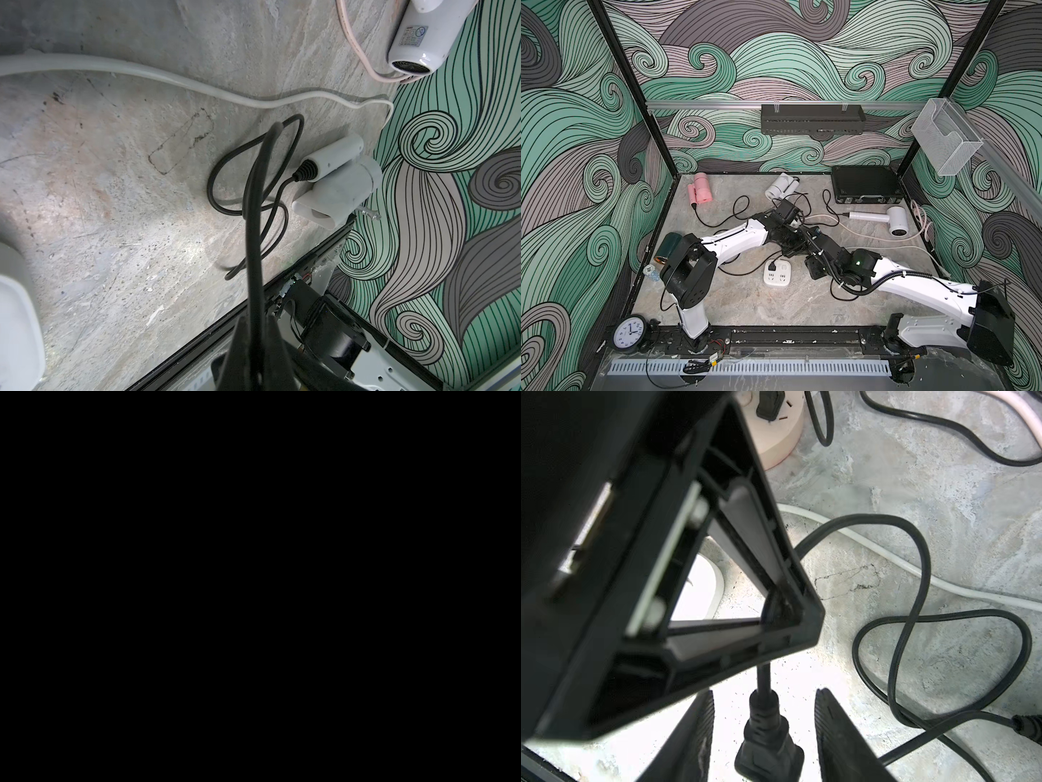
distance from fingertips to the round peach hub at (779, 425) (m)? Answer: ~0.199 m
